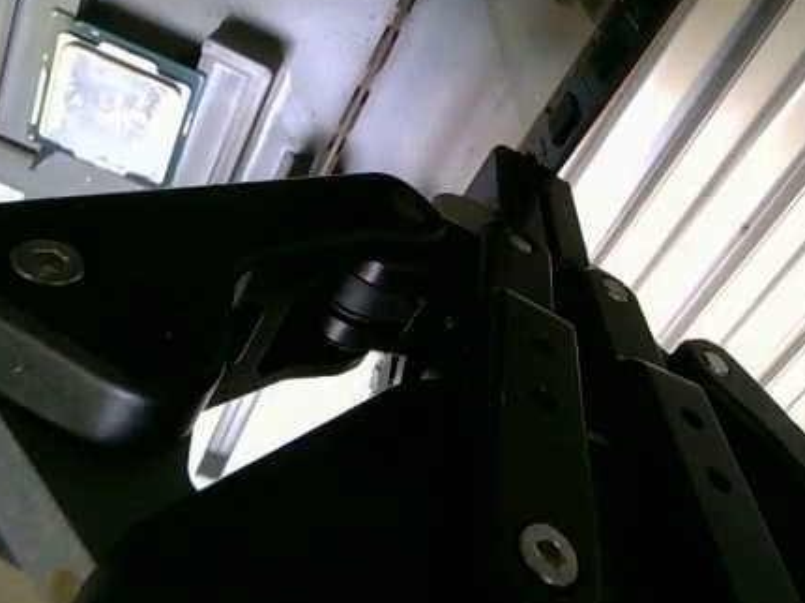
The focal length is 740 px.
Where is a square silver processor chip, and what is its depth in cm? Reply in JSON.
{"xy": [111, 113], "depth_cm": 18.5}
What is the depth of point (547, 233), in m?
0.132
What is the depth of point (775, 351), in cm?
25.2
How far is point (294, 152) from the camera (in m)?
0.203
